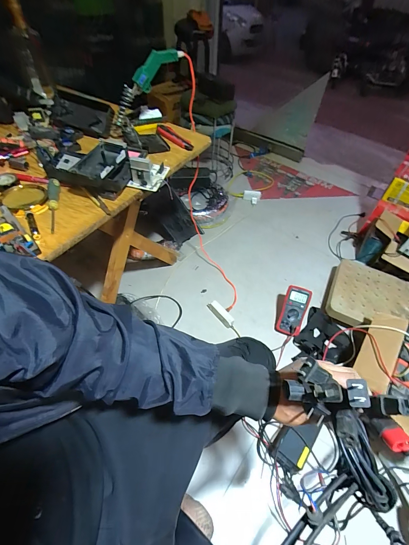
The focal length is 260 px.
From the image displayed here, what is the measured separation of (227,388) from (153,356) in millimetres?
102

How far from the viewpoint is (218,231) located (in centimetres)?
136.7

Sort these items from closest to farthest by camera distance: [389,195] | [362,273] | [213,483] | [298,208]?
[213,483], [362,273], [389,195], [298,208]

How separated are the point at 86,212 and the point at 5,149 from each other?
285 mm

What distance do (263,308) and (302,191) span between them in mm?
920

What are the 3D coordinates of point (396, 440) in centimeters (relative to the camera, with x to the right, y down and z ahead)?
(19.6, 17.1, 24.8)

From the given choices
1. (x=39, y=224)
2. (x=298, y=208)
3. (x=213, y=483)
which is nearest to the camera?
(x=39, y=224)

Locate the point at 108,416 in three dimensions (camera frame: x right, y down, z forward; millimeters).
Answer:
(-144, 221, 394)

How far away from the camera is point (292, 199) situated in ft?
5.161

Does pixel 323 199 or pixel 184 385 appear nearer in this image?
pixel 184 385

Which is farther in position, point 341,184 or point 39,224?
point 341,184

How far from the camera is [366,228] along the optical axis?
1.304 metres

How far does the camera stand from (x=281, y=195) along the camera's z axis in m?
1.592

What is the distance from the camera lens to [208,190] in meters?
1.492

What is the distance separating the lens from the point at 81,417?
0.381 meters

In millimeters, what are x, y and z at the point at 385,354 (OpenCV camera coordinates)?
(554, 252, 762)

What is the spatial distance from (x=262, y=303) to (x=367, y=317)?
15.36 inches

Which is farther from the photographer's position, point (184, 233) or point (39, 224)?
point (184, 233)

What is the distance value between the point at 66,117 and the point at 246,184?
1.051 meters

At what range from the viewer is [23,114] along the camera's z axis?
748mm

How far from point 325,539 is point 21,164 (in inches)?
46.24

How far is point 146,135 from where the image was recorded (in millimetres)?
792

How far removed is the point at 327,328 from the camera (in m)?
0.971
